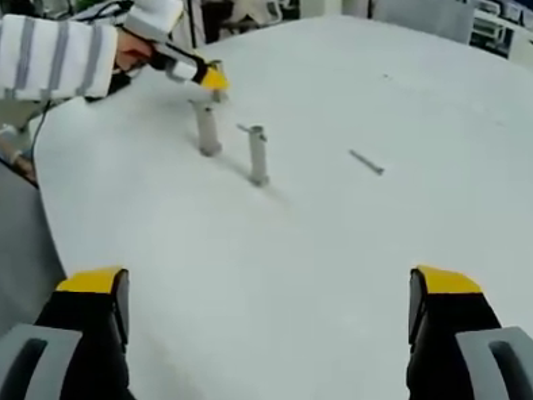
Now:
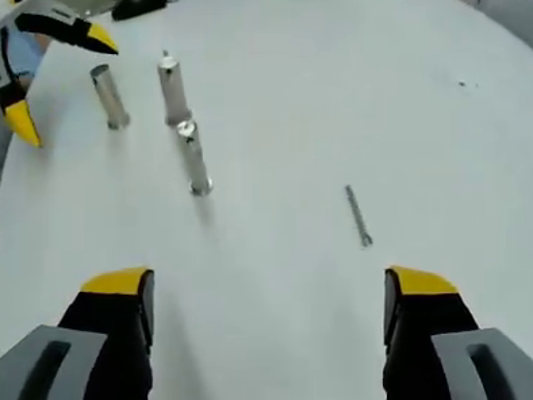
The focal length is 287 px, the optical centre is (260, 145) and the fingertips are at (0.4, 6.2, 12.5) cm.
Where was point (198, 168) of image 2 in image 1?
[262, 159]
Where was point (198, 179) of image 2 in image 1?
[260, 169]
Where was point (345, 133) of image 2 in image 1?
[330, 124]
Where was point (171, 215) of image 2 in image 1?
[249, 202]
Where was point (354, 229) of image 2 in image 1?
[368, 169]
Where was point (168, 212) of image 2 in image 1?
[246, 201]
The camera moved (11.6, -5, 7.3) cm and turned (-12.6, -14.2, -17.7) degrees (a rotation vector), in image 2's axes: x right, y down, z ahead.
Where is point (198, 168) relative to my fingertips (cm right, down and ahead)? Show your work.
Match in image 1: (262, 159)
Lens distortion: small
With the camera's turn undone = (262, 159) rotated by (12.6, 14.2, 17.7) degrees = (340, 107)
Parallax in x = 340 − 198 = 142 px
Pixels from centre = 340 − 260 = 80 px
Depth = (focal length × move right − pixels from centre × move ahead) / parallax = (287 × 11.6 − 80 × 7.3) / 142 = (3329.2 − 584) / 142 = 2745.2 / 142 = 19.3 cm
Right of the camera = (x − centre x) × depth / focal length = (198 − 260) × 19.3 / 287 = -4.2 cm
Down from the camera = (y − centre y) × depth / focal length = (168 − 145) × 19.3 / 287 = 1.5 cm
Offset = (right, down, depth) − fingertips = (-4.2, 1.5, 19.3) − (0.4, 6.2, 12.5) = (-4.6, -4.7, 6.8) cm
Is that point where the fingertips would close? no
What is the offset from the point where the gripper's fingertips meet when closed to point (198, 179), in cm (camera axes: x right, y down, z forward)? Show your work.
Match in image 1: (260, 169)
Lens distortion: small
With the camera's turn undone = (260, 169) rotated by (12.6, 14.2, 17.7) degrees = (334, 116)
Parallax in x = 334 − 198 = 136 px
Pixels from centre = 334 − 260 = 74 px
Depth = (focal length × move right − pixels from centre × move ahead) / parallax = (287 × 11.6 − 74 × 7.3) / 136 = (3329.2 − 540.2) / 136 = 2789 / 136 = 20.5 cm
Right of the camera ≈ -4.6 cm
Down from the camera ≈ 2.4 cm
Offset = (right, down, depth) − fingertips = (-4.6, 2.4, 20.5) − (0.4, 6.2, 12.5) = (-5.0, -3.8, 8.0) cm
Is that point where the fingertips would close? no
